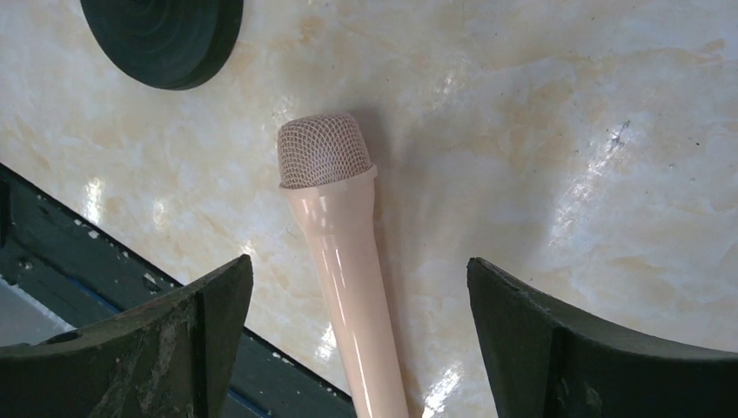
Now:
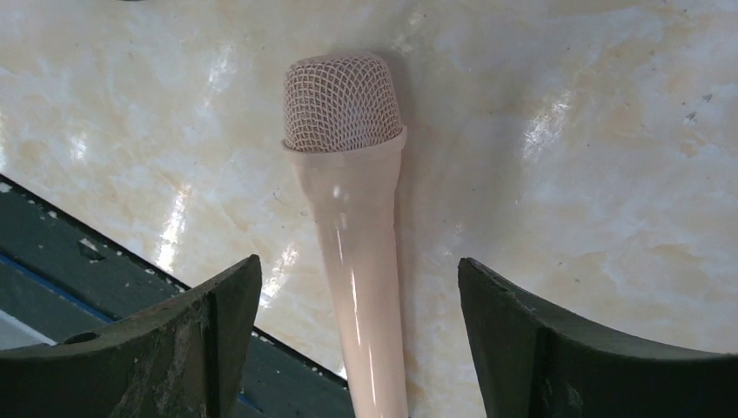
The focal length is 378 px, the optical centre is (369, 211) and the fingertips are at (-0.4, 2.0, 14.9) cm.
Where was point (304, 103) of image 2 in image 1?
[288, 151]
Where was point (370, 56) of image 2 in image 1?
[338, 113]
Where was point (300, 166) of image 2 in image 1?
[290, 200]
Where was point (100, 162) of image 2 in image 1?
[159, 210]
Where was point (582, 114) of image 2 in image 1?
[523, 144]
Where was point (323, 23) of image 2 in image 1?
[313, 93]
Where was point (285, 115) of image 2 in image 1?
[279, 162]
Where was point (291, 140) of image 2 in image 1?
[283, 180]
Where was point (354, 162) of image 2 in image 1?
[327, 193]
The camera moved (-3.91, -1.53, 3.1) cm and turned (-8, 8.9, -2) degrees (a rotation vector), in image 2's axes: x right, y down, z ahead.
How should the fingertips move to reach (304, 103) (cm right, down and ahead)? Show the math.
In image 1: (288, 151)
Lens distortion: small
Corrected for the turn = (288, 151) rotated by (8, -8.9, 2) degrees = (223, 87)
Disparity in x = 223 - 304 = -81 px
Pixels from centre = 223 - 369 = -146 px
Depth = (focal length * move right - pixels from centre * move ahead) / disparity = (378 * (-3.91) - (-146) * 3.1) / (-81) = (-1477.98 - (-452.6)) / (-81) = -1025.38 / (-81) = 12.7 cm
Right of the camera = (x - centre x) * depth / focal length = (304 - 369) * 12.7 / 378 = -2.2 cm
Down from the camera = (y - centre y) * depth / focal length = (103 - 211) * 12.7 / 378 = -3.6 cm
From the fingertips = (right, down, depth) - fingertips = (-2.2, -3.6, 12.7) - (-0.4, 2.0, 14.9) = (-1.8, -5.6, -2.2) cm
Is that point where the fingertips would close? no
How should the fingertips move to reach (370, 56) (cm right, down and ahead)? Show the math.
In image 1: (338, 113)
Lens distortion: small
Corrected for the turn = (338, 113) rotated by (8, -8.9, 2) degrees = (279, 49)
Disparity in x = 279 - 370 = -91 px
Pixels from centre = 279 - 369 = -90 px
Depth = (focal length * move right - pixels from centre * move ahead) / disparity = (378 * (-3.91) - (-90) * 3.1) / (-91) = (-1477.98 - (-279)) / (-91) = -1198.98 / (-91) = 13.2 cm
Right of the camera = (x - centre x) * depth / focal length = (370 - 369) * 13.2 / 378 = 0.0 cm
Down from the camera = (y - centre y) * depth / focal length = (56 - 211) * 13.2 / 378 = -5.4 cm
From the fingertips = (right, down, depth) - fingertips = (0.0, -5.4, 13.2) - (-0.4, 2.0, 14.9) = (0.4, -7.4, -1.7) cm
Is that point where the fingertips would close? no
